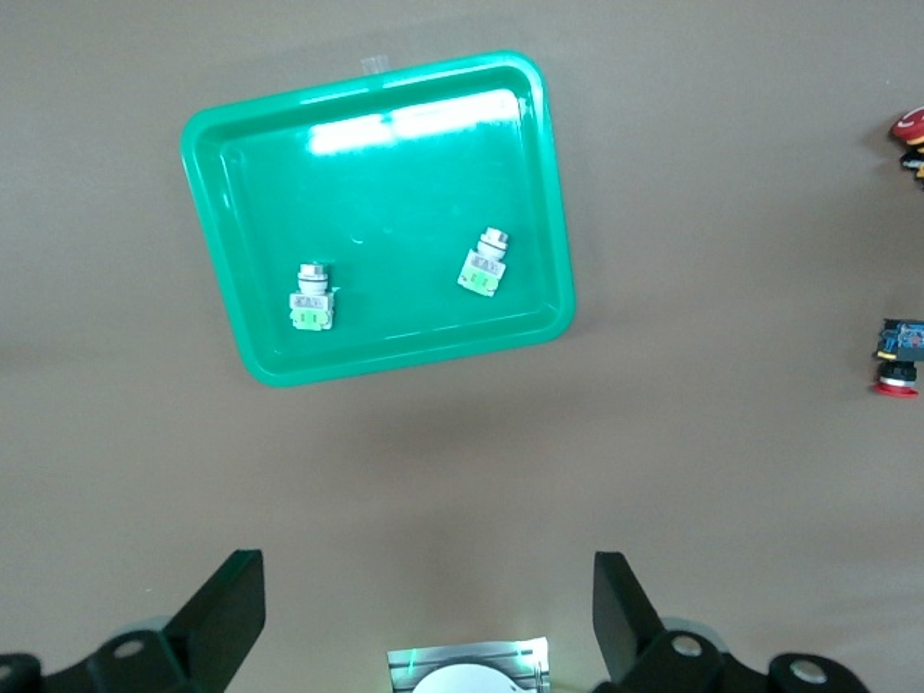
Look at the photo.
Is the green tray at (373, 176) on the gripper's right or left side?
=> left
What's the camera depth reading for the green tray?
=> 53.3 cm
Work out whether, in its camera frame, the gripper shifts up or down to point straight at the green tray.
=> up
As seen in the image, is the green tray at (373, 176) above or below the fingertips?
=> above
